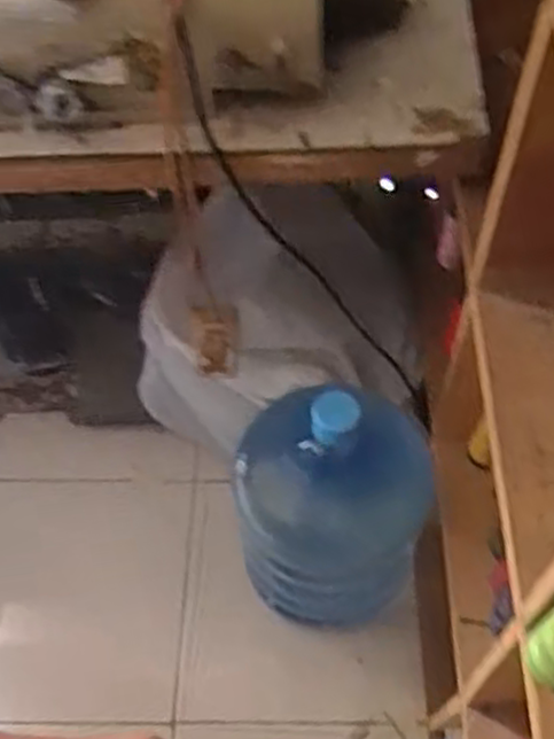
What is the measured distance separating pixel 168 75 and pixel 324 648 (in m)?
0.85

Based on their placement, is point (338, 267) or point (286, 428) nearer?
point (286, 428)

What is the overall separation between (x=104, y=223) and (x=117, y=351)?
21.7 centimetres

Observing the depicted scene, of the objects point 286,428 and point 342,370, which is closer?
point 286,428

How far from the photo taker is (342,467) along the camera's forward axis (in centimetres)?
107.3

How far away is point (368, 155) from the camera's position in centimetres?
85.9

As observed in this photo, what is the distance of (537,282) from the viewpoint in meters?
0.83

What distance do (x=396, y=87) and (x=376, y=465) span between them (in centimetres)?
44.8

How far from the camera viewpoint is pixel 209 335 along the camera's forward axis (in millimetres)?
1082

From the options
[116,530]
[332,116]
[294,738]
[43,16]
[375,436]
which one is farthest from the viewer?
[116,530]

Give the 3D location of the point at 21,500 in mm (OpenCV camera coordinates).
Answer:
(-429, 223, 1448)

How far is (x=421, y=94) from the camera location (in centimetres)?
86.6

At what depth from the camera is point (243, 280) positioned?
1.26 meters

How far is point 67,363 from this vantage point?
59.71 inches

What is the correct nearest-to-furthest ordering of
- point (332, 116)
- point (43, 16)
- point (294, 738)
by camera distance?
point (43, 16) → point (332, 116) → point (294, 738)

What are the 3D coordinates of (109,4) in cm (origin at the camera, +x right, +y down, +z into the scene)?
(-14.4, -31.7, 78.1)

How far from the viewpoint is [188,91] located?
0.86 m

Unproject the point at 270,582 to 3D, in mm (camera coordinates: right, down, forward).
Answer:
(-9, 296, 1163)

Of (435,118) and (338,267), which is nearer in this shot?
(435,118)

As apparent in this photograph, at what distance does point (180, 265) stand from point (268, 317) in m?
0.15

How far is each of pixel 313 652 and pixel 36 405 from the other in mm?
642

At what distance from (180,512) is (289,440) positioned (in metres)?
0.39

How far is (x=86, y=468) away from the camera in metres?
1.46
